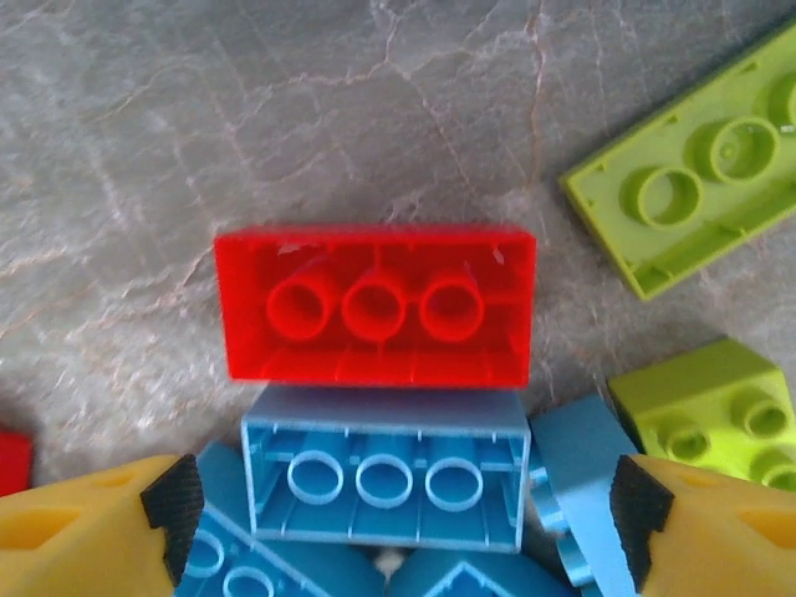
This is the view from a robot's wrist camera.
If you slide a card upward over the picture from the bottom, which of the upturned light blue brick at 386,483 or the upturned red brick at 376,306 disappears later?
The upturned red brick
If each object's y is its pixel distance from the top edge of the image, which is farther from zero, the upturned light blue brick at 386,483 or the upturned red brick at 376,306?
The upturned light blue brick
